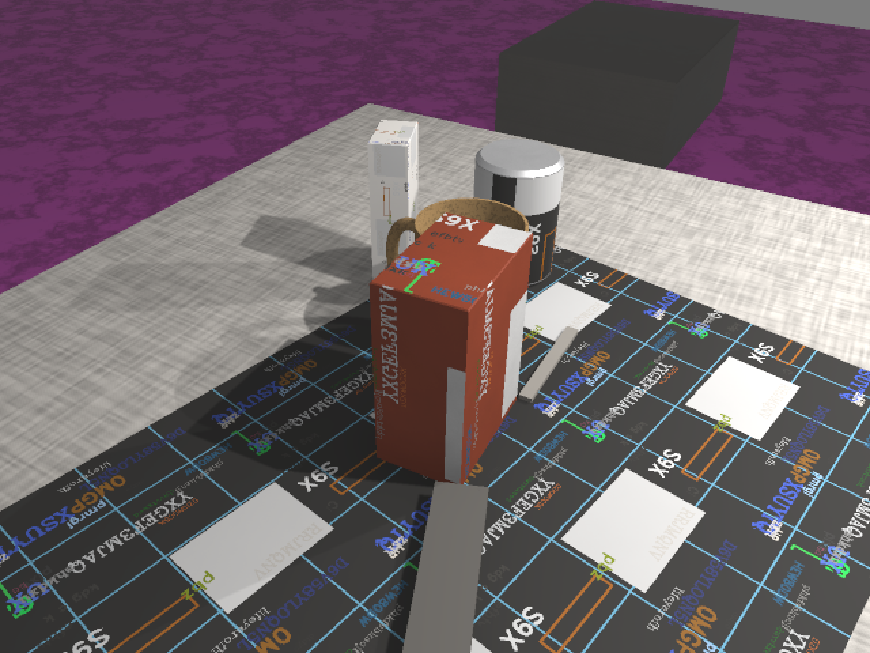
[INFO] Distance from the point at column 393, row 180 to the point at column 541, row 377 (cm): 19.3cm
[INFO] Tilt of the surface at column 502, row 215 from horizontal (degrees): 90 deg
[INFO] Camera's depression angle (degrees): 36 deg
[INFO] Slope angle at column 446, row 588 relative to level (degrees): 0 deg
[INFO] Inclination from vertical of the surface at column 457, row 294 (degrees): 90 deg
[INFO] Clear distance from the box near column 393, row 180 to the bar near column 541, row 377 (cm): 13.9cm
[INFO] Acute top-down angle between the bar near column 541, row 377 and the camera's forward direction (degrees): 28 deg
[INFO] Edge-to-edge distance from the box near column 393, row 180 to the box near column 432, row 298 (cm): 11.8cm
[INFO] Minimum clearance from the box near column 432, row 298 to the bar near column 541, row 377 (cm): 0.3cm
